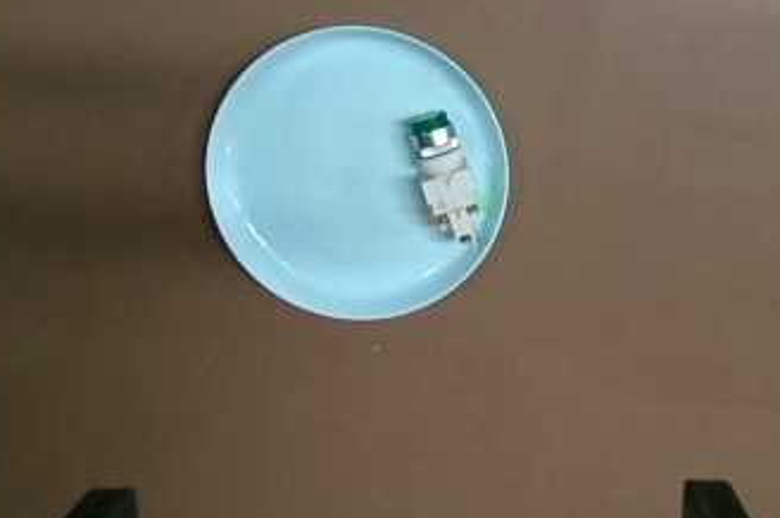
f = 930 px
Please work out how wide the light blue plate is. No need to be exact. 184 mm
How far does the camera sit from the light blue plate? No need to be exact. 577 mm
